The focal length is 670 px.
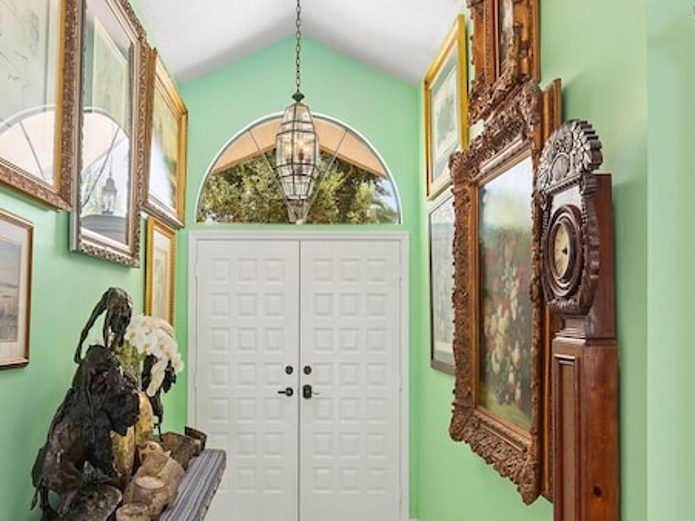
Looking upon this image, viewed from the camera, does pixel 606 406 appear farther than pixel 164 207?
No

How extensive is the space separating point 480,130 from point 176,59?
206 cm

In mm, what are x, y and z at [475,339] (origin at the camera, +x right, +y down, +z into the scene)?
(595, 375, 3176)

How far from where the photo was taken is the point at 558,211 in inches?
78.5

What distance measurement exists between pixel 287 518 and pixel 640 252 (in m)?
3.67

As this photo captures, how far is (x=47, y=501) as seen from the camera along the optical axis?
191cm

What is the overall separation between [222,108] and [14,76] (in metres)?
3.04

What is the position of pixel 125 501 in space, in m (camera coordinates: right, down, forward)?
(-0.73, 0.79, 2.10)

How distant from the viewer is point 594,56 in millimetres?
2054

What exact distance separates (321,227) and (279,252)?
1.16 feet

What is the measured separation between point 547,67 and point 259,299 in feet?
9.47

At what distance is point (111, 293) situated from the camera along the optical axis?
218 centimetres

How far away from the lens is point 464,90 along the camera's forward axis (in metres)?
3.60

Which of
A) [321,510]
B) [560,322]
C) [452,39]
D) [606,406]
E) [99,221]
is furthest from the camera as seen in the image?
[321,510]

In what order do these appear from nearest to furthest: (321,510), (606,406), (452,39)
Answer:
(606,406), (452,39), (321,510)

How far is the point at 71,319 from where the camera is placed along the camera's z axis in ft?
8.07

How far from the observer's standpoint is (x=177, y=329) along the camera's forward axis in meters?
4.68

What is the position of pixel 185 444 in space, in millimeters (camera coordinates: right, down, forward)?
(-764, 869, 3055)

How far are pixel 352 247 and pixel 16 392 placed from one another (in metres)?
3.18

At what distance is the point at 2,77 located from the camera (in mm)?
1802

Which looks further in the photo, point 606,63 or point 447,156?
point 447,156

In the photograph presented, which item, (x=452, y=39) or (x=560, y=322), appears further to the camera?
(x=452, y=39)

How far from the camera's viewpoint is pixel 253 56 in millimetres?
4913
